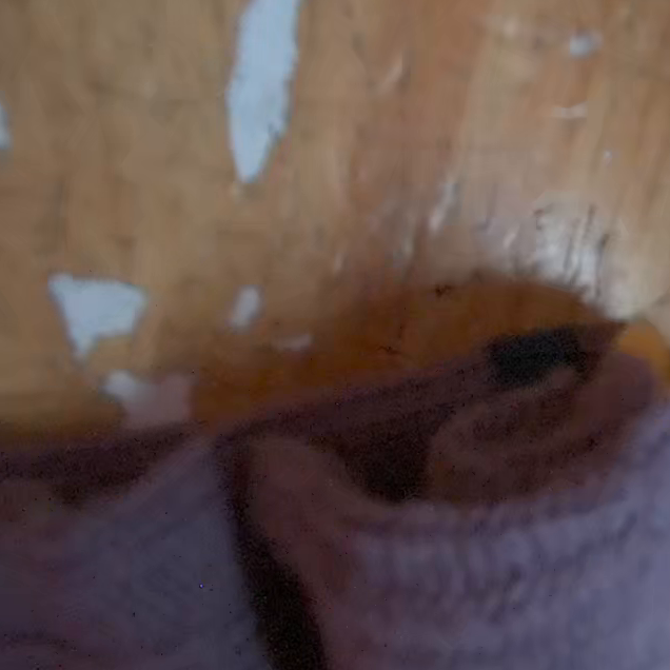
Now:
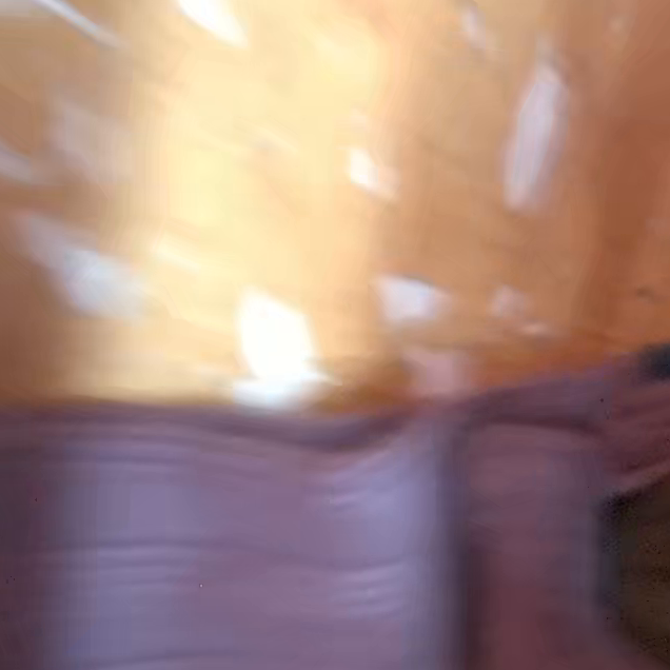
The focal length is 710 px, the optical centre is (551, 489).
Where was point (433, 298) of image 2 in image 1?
[142, 306]
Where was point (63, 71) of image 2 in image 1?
out of view
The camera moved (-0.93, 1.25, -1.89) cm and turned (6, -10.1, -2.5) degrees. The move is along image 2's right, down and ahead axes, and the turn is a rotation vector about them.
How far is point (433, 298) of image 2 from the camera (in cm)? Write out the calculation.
In image 1: (142, 306)
Lens distortion: small, but non-square pixels can throw off triangulation
Estimated depth ≈ 8.8 cm
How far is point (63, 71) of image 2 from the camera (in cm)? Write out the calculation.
In image 1: out of view, so can't triangulate
Estimated depth ≈ 7.5 cm
